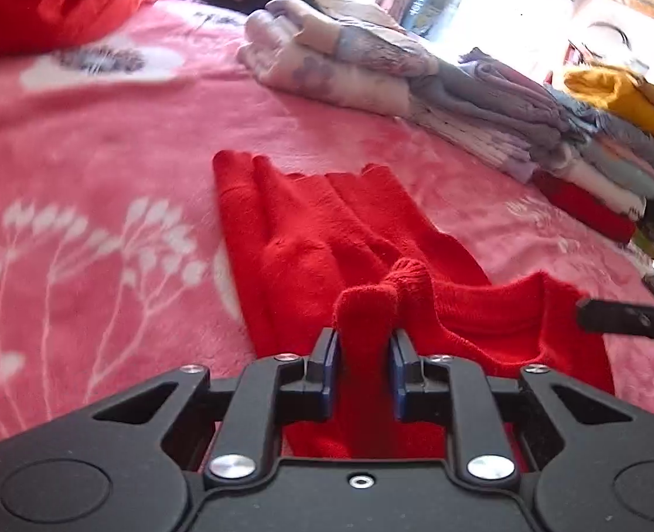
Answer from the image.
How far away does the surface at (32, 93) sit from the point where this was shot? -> 0.273 meters.
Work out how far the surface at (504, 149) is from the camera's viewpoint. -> 0.584 meters.
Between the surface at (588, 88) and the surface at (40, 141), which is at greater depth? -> The surface at (588, 88).
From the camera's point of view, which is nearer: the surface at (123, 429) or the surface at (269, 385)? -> The surface at (123, 429).
